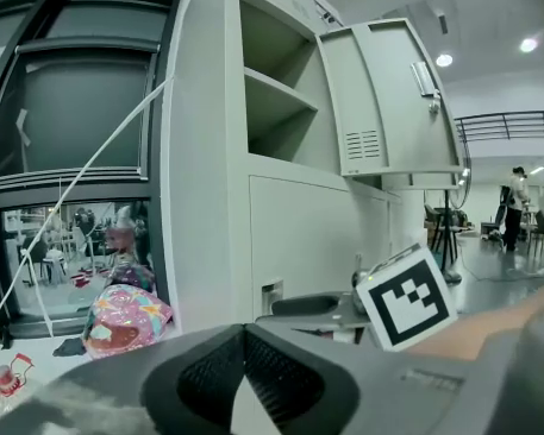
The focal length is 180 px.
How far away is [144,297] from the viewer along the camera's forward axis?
1.649 feet

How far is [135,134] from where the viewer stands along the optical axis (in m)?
0.701

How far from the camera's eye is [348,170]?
1.212 ft

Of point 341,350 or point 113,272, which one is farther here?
point 113,272

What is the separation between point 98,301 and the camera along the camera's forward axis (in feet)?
1.282

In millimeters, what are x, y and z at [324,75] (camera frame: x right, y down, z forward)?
(142, -357, 397)

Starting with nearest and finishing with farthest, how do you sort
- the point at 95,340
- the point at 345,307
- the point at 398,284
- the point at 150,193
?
the point at 398,284 → the point at 345,307 → the point at 95,340 → the point at 150,193

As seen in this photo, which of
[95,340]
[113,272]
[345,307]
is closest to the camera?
[345,307]

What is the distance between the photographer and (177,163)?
39.4cm

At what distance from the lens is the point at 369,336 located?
127 millimetres

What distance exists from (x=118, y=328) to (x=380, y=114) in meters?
0.921

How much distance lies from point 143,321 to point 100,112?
104.0 cm

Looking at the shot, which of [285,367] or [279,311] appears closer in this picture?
[285,367]

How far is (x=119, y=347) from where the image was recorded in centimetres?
36.7

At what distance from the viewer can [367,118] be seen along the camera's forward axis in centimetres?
36.0

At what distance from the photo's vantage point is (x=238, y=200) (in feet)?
0.679

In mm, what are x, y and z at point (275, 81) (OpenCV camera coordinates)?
(17, -287, 339)

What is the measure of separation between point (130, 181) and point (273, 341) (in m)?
0.863

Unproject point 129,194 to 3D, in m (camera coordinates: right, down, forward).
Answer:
(-0.607, -0.115, 0.627)

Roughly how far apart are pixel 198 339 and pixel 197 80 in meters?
0.407

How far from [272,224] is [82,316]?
3.443 feet

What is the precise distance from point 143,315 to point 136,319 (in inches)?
1.13

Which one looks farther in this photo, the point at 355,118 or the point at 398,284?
the point at 355,118
